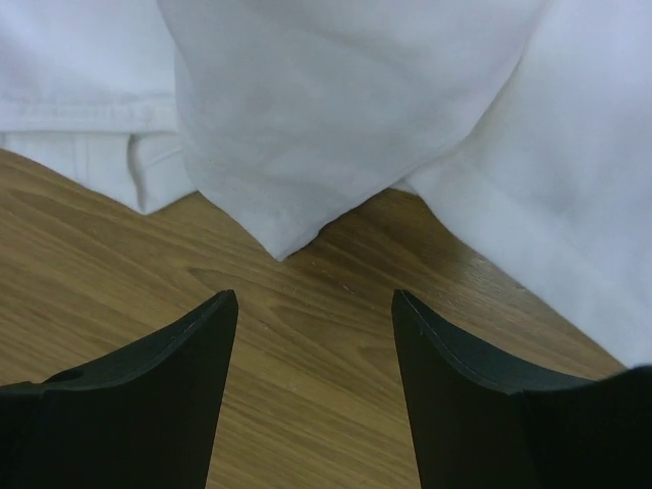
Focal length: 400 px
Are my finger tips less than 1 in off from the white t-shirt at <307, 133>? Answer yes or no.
no
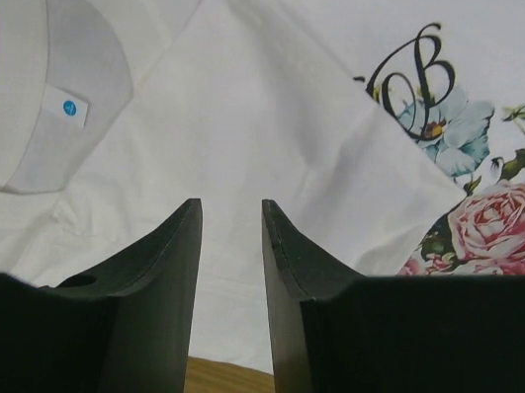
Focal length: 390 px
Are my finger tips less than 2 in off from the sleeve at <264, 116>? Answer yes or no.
no
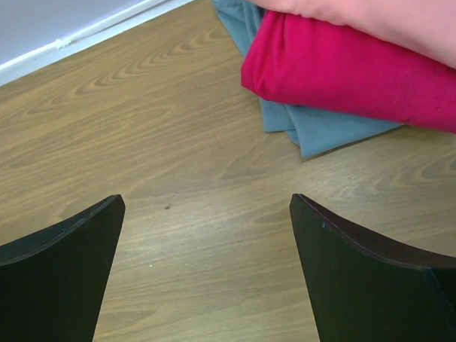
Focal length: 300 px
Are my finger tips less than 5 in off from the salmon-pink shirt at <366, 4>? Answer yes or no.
no
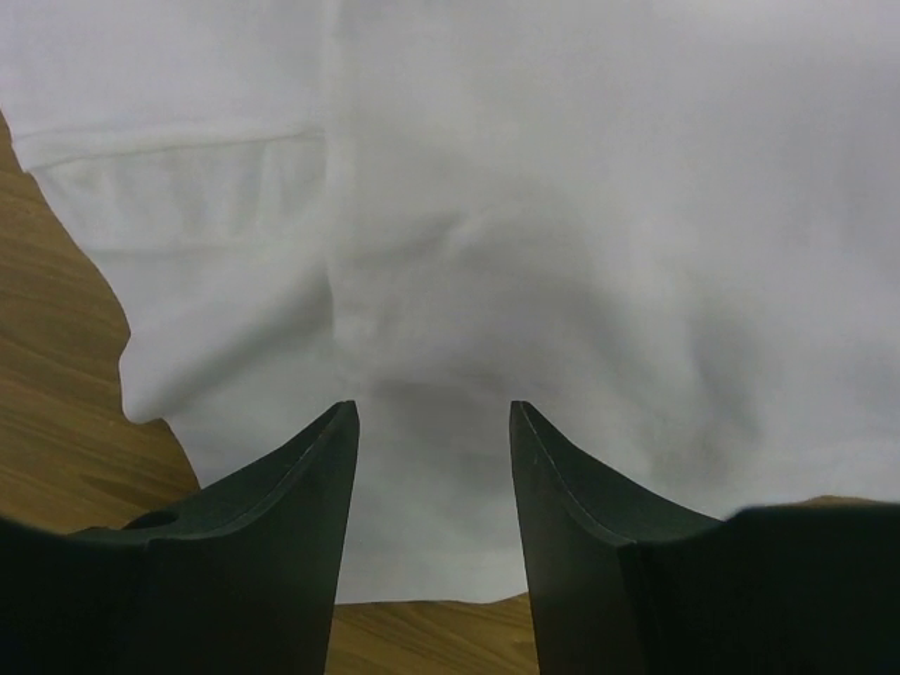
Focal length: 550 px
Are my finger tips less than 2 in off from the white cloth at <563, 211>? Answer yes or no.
no
